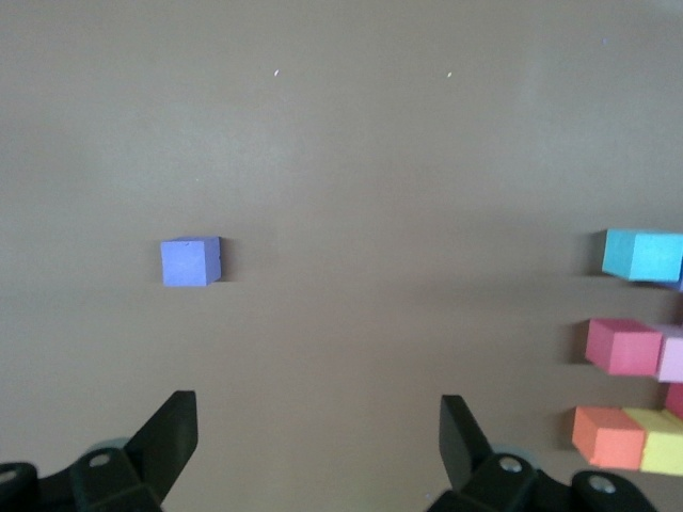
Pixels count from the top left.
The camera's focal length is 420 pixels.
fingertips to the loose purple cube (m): 0.189 to the left, then 0.027 up, then 0.380 forward
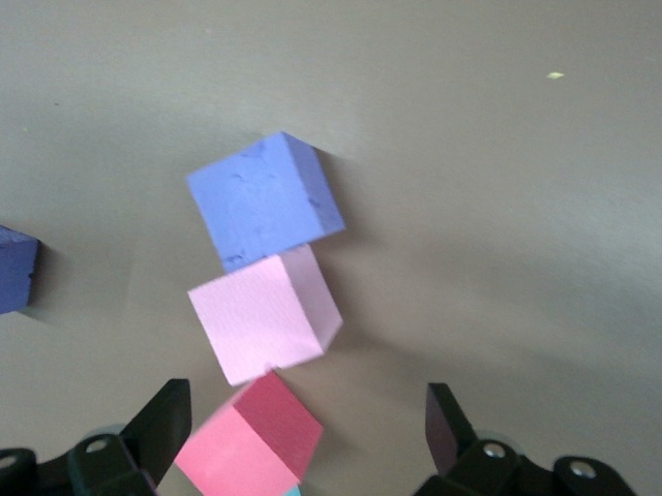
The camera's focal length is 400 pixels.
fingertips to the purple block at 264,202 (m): 0.027 to the left, then 0.084 up, then 0.057 forward
